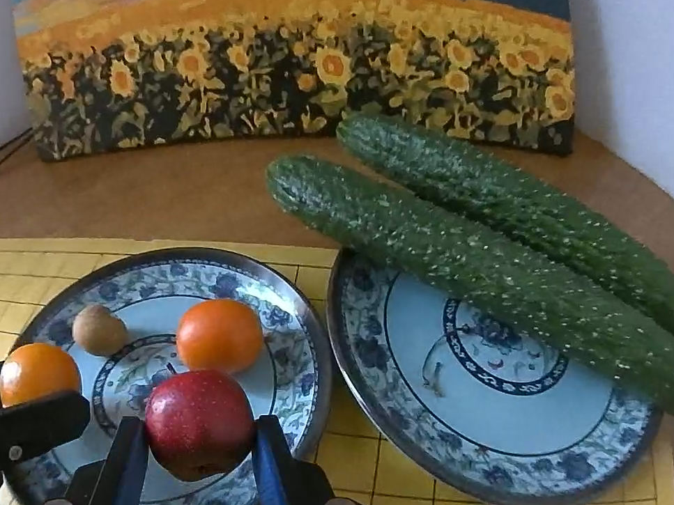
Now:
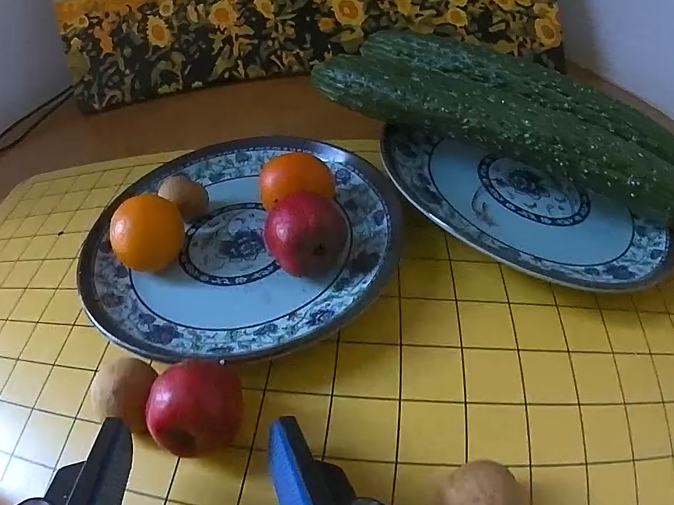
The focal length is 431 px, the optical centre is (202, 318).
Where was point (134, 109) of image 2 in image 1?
[94, 161]
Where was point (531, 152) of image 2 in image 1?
[506, 314]
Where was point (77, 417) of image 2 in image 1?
out of view
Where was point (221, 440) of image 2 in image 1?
out of view
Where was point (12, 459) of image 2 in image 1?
out of view
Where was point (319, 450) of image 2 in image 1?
out of view
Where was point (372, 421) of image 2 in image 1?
out of view
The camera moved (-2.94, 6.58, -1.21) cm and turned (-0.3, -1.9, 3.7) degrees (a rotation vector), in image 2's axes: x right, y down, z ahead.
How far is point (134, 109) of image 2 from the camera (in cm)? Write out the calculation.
Same point in image 1: (94, 161)
Lens distortion: too large to triangulate
Depth ~ 37.0 cm
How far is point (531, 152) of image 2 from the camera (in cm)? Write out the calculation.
Same point in image 1: (506, 314)
Lens distortion: too large to triangulate
Depth ~ 14.1 cm
